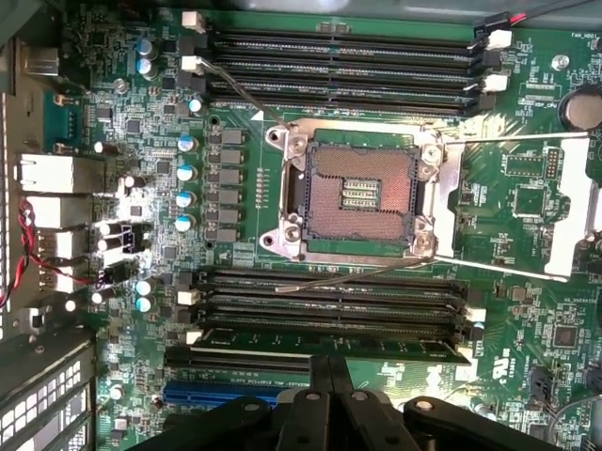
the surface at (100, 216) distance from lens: 202 millimetres
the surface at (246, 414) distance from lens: 93 millimetres
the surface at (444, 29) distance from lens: 188 millimetres
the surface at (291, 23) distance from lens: 190 millimetres
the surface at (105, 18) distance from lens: 192 millimetres
